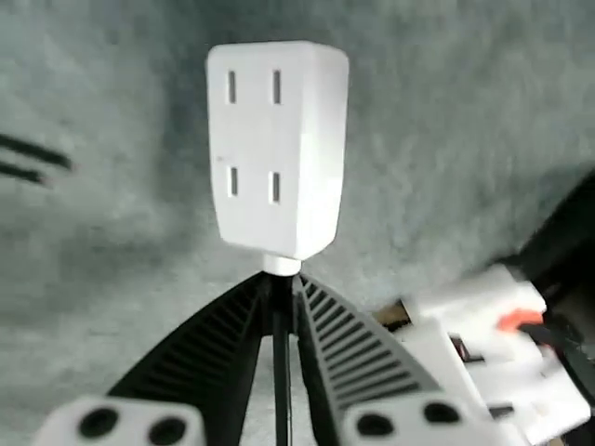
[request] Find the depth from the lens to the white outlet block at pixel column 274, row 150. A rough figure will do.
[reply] Around 0.10 m.
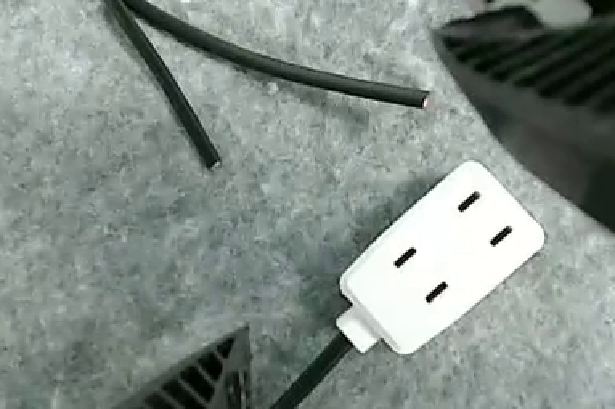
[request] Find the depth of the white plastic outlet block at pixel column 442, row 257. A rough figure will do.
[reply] Around 0.18 m.
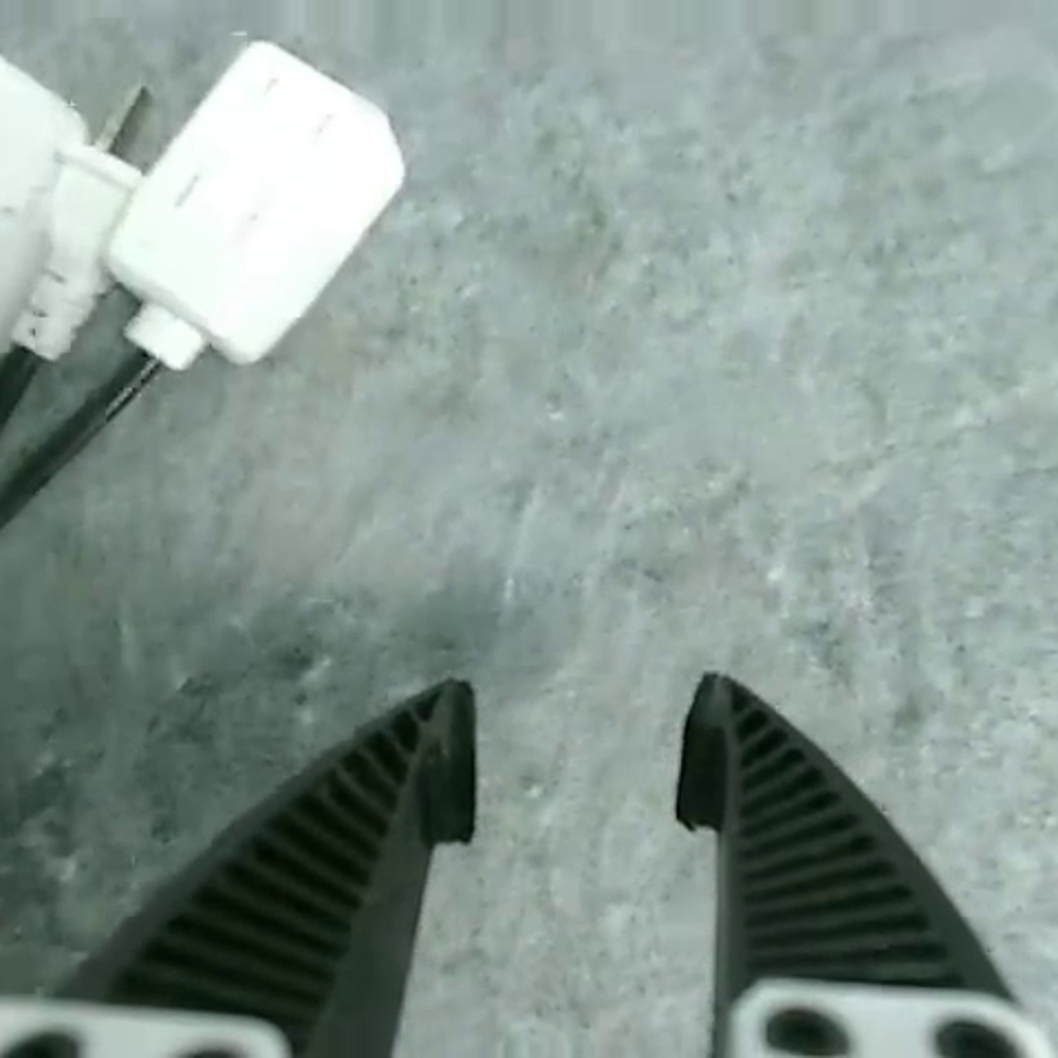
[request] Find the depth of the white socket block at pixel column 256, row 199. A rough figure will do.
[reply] Around 0.17 m.
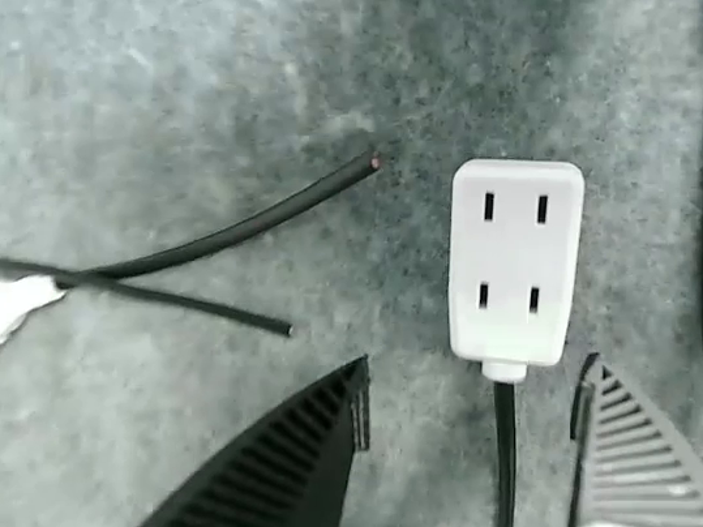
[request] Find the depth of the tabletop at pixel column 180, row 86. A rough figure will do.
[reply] Around 0.17 m.
